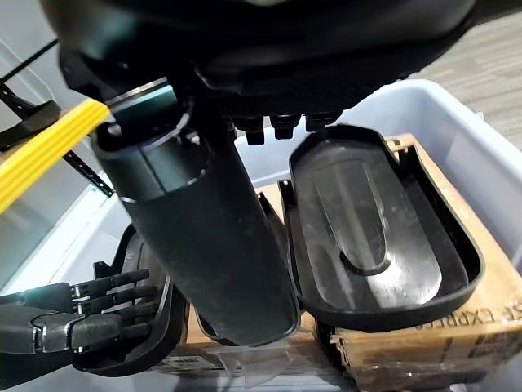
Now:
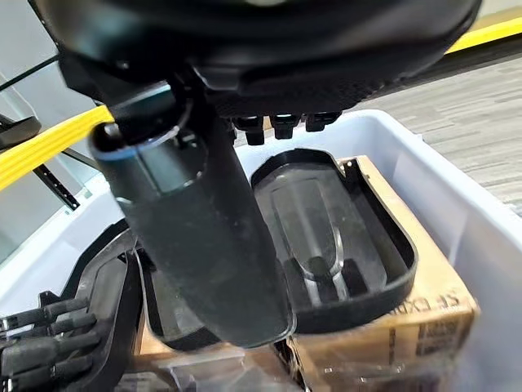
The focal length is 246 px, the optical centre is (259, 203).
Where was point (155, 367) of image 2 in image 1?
[202, 352]
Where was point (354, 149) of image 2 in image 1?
[398, 125]
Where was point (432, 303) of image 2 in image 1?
[497, 315]
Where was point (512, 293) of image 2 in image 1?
out of view
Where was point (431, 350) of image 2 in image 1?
[484, 353]
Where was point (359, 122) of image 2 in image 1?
[403, 94]
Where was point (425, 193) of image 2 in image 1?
[488, 184]
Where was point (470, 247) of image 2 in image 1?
out of view
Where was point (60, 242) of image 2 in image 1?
[98, 234]
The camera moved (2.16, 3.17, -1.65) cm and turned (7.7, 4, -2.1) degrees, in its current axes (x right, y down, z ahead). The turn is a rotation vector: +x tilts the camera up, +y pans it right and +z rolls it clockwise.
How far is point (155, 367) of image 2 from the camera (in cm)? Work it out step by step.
Match in image 1: (202, 352)
Lens distortion: small
With the camera's turn undone = (202, 352) rotated by (-7.7, -4, 2.1) degrees = (170, 403)
Shift in y = 403 - 367 = 36 px
Pixels from centre = 403 - 203 = 200 px
Depth = (focal length * move down - pixels from centre * move ahead) / shift = (246 * 3.17 - 200 * (-1.65)) / 36 = (779.82 - (-330)) / 36 = 1109.82 / 36 = 30.8 cm
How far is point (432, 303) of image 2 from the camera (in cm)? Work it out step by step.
Match in image 1: (497, 315)
Lens distortion: small
With the camera's turn undone = (497, 315) rotated by (-7.7, -4, 2.1) degrees = (477, 358)
Shift in y = 358 - 303 = 55 px
Pixels from centre = 358 - 203 = 155 px
Depth = (focal length * move down - pixels from centre * move ahead) / shift = (246 * 3.17 - 155 * (-1.65)) / 55 = (779.82 - (-255.75)) / 55 = 1035.57 / 55 = 18.8 cm
